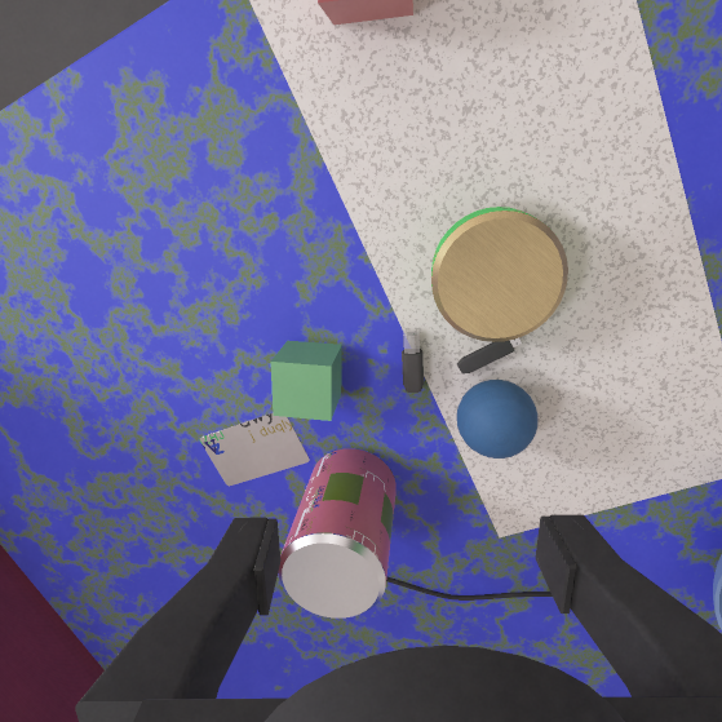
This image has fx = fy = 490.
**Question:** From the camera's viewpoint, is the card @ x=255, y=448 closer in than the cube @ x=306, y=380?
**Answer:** no

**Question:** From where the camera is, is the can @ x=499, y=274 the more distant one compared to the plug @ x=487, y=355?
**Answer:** no

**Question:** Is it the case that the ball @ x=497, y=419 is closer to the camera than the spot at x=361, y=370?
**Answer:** yes

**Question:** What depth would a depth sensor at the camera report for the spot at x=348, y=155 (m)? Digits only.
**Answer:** 0.326

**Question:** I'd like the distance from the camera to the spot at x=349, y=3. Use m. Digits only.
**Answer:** 0.260

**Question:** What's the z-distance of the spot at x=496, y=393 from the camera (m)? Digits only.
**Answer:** 0.333

